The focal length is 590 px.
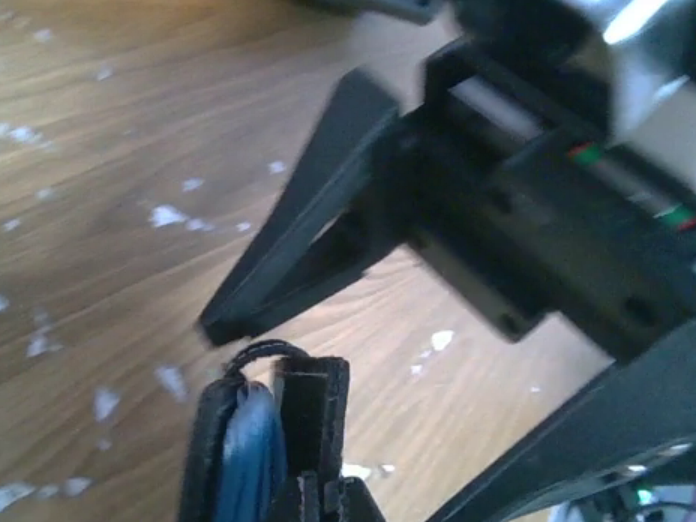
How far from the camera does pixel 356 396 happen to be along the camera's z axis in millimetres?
256

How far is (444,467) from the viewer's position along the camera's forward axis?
0.953 feet

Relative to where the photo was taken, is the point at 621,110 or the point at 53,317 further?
the point at 53,317

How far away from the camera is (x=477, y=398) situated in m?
0.332

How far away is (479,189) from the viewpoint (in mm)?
152

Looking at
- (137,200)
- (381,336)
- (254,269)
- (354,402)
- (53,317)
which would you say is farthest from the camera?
(381,336)

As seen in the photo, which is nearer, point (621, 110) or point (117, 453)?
point (621, 110)

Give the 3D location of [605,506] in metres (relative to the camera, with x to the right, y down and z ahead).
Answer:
(0.176, 0.168, 0.398)

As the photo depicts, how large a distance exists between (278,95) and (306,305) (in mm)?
137

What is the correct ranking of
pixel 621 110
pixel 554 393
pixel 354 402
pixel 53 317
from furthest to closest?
pixel 554 393
pixel 354 402
pixel 53 317
pixel 621 110

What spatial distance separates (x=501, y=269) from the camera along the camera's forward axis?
6.74 inches

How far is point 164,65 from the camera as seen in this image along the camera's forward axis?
9.04 inches

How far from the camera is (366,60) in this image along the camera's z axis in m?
0.344

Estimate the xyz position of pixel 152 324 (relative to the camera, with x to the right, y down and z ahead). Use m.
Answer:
(-0.065, 0.021, 0.192)

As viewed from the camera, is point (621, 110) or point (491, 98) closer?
point (621, 110)

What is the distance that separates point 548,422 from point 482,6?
78 mm

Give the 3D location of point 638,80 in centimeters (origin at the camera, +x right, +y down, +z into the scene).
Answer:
(4.5, -2.8, 9.5)

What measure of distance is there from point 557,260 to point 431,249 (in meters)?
0.053

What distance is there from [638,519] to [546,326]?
0.174 metres

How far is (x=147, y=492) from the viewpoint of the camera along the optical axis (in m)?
0.174

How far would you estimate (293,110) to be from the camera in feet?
0.924

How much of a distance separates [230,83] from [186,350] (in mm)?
120

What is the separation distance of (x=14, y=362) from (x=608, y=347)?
6.14 inches
